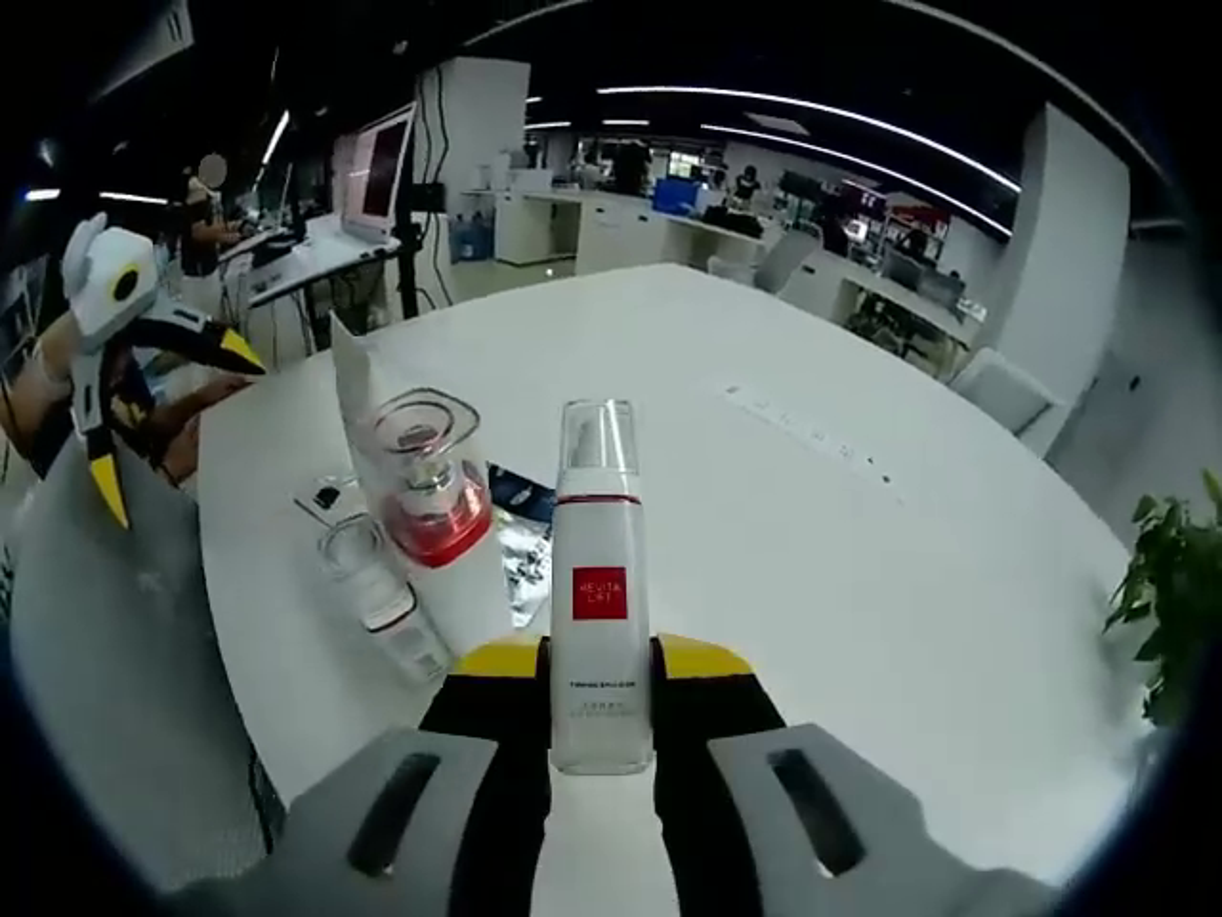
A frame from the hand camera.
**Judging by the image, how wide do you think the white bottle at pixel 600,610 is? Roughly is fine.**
3 cm

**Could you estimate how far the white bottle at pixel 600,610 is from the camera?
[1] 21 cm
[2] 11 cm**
[2]

